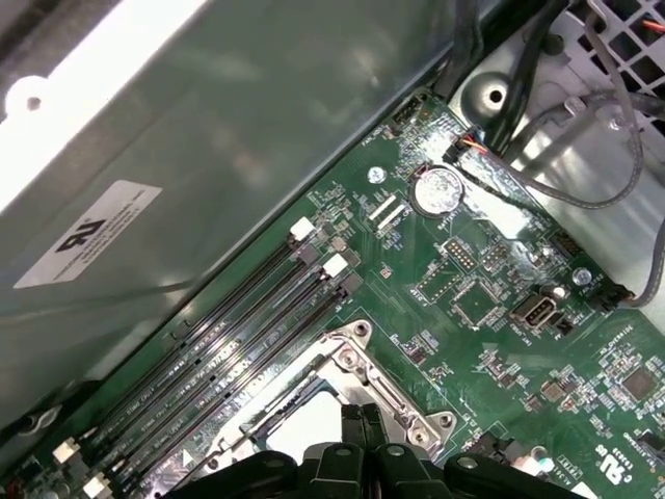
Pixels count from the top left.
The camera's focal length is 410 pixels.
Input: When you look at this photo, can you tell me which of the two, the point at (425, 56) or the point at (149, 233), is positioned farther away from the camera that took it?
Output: the point at (425, 56)
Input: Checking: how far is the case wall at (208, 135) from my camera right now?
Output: 8.6 cm
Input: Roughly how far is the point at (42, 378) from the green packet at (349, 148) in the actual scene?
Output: can't see any green packet
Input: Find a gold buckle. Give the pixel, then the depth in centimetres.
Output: not in view
